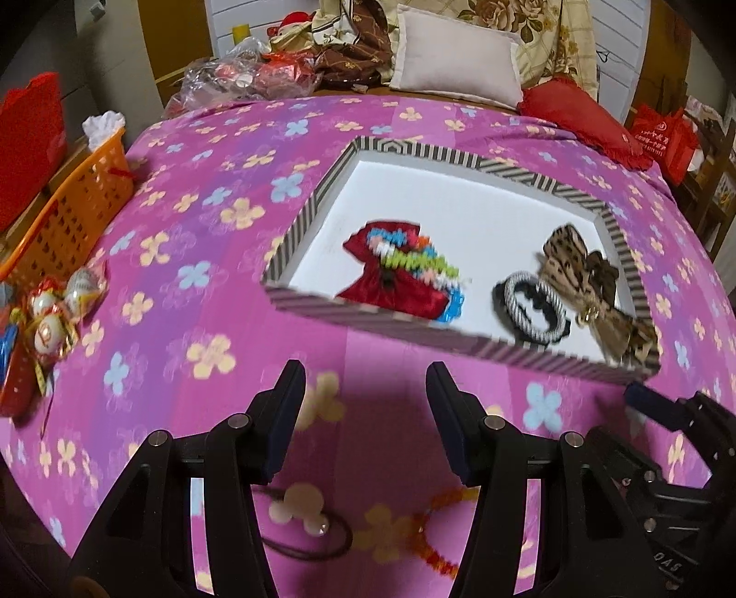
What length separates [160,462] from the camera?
5.3cm

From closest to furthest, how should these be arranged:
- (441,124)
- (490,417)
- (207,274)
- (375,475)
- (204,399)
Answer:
(490,417) → (375,475) → (204,399) → (207,274) → (441,124)

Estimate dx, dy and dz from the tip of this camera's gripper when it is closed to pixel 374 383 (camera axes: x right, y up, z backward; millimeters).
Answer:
(7, -19, -49)

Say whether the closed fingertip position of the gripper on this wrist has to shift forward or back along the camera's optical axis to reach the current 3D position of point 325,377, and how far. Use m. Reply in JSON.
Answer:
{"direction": "forward", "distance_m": 0.051}

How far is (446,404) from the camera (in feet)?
0.295

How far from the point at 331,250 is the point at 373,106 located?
1.303 feet

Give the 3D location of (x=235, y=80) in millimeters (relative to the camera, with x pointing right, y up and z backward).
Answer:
(-377, 646, -579)

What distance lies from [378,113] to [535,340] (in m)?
0.455

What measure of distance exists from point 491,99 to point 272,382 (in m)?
0.867

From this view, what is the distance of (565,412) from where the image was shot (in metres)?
0.158

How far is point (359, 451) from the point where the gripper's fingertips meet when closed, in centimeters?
6.2

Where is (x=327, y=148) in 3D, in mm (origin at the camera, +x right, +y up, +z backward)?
(-51, 213, -353)

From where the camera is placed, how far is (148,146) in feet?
1.305

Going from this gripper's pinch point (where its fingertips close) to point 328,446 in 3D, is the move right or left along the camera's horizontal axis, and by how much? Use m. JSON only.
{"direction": "left", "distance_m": 0.021}

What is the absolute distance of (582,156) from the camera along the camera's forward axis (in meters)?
0.402

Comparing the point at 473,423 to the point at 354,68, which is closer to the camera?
the point at 473,423

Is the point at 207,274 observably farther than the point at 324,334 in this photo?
Yes

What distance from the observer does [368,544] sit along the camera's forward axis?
12.1cm

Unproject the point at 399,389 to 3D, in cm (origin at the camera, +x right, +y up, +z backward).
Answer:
(2.3, -5.7, -17.7)

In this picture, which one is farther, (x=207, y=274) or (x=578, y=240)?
(x=207, y=274)

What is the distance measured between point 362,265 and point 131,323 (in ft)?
0.753

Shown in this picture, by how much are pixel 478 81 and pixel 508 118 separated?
0.915 feet

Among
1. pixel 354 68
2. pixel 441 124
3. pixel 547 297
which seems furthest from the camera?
pixel 354 68

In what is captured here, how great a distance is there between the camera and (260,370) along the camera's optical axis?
184mm

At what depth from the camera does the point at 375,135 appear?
37.4 centimetres

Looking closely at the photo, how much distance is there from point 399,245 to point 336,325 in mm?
77

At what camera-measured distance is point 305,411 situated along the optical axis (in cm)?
16.9
